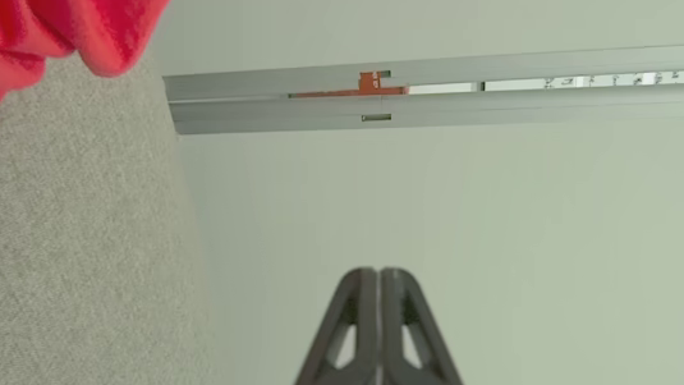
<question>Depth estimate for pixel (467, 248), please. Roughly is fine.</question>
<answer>83 centimetres</answer>
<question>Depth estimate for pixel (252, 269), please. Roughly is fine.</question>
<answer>86 centimetres</answer>
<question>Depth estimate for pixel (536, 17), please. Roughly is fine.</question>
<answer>69 centimetres</answer>
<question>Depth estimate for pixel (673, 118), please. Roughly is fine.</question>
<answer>73 centimetres</answer>
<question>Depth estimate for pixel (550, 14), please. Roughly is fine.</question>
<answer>69 centimetres</answer>
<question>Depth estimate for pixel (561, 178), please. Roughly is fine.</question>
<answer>77 centimetres</answer>
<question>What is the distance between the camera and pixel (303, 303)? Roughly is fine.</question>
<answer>89 centimetres</answer>
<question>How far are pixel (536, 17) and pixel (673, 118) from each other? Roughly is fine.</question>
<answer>21 centimetres</answer>
